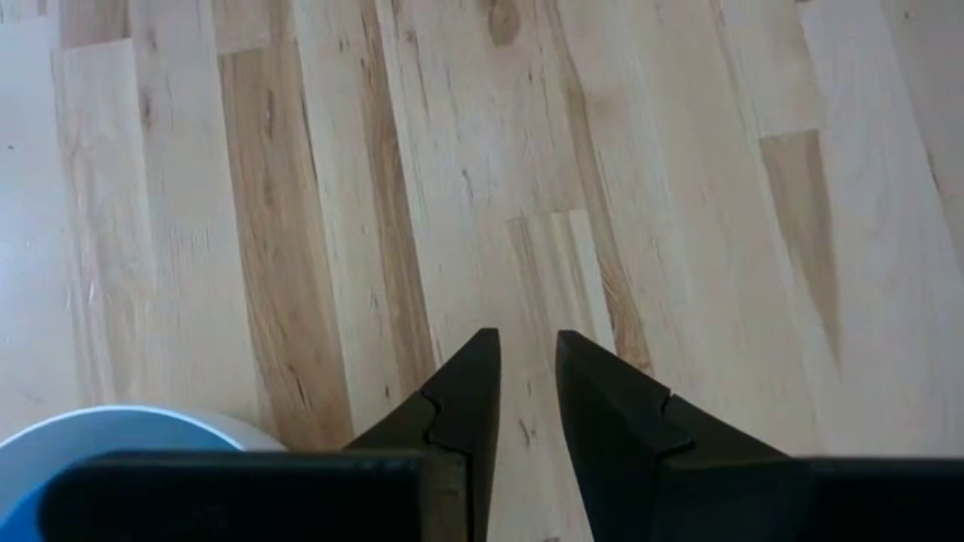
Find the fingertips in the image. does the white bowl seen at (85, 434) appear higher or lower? lower
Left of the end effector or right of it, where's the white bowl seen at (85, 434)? left
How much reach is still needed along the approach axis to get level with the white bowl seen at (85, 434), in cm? approximately 5.7 cm
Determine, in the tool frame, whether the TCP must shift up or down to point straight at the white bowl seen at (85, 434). down
